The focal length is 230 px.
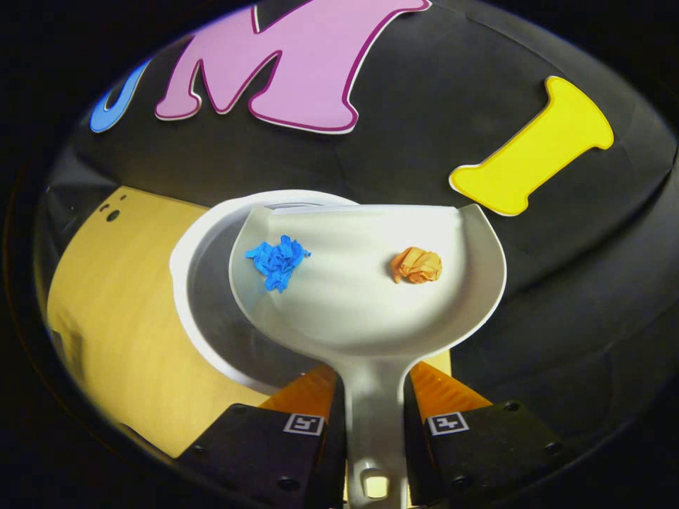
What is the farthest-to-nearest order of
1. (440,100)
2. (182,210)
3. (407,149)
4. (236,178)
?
(182,210), (236,178), (407,149), (440,100)

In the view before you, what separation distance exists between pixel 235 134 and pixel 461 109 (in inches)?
11.73

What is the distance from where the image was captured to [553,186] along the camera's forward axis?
8.29 inches

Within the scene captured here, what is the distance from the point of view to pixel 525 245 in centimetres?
33.6

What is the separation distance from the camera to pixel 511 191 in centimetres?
25.4

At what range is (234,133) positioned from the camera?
256 millimetres

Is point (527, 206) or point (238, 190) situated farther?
point (238, 190)

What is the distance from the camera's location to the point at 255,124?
24.3 cm

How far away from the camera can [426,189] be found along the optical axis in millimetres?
295

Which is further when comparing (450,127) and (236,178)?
(236,178)

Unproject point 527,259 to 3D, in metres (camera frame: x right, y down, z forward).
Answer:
(0.409, 0.010, 0.368)

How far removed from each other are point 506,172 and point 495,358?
22.37 inches

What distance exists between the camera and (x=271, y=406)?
0.074 metres

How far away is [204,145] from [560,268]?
79.0cm

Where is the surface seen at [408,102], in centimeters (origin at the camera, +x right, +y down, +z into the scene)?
(6.8, -19.7, 19.1)

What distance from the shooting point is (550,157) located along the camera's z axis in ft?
0.581

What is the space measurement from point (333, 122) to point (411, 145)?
0.101 m
